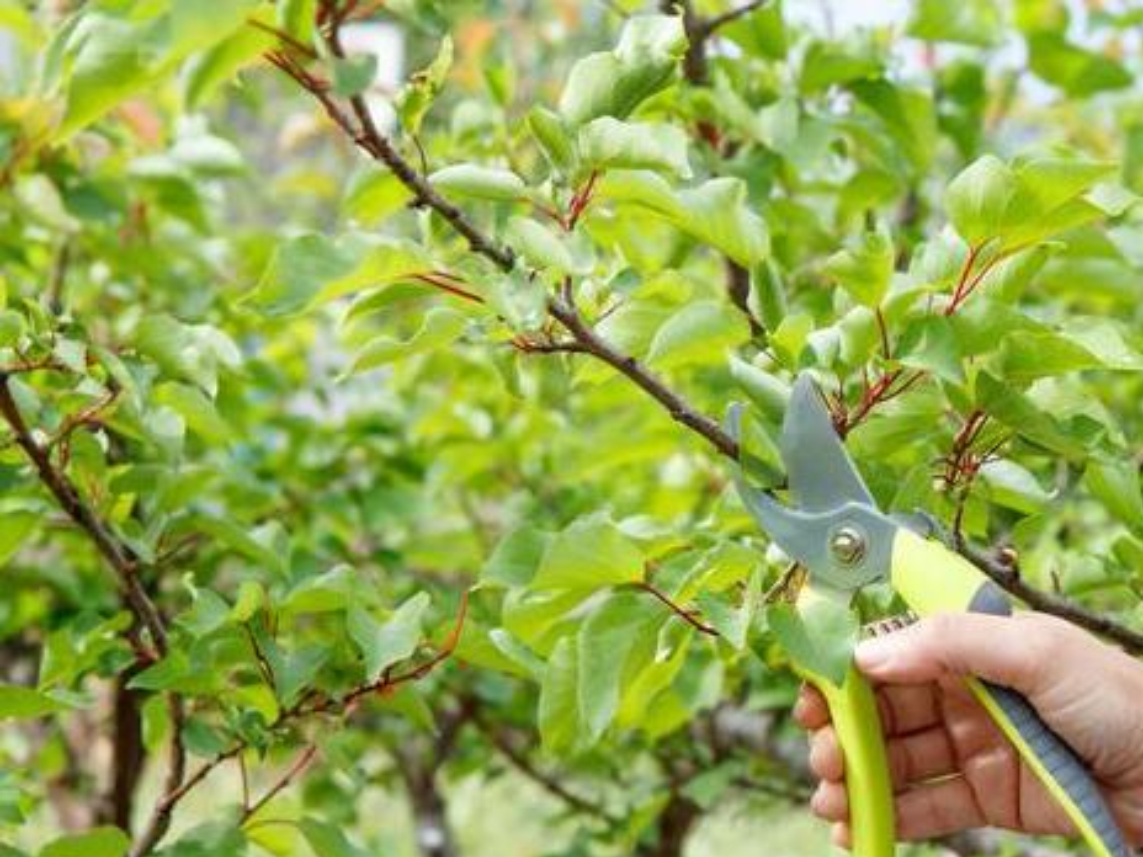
Depth reading at the tree branch at pixel <496, 249>? Answer in mm. Digits only.
909
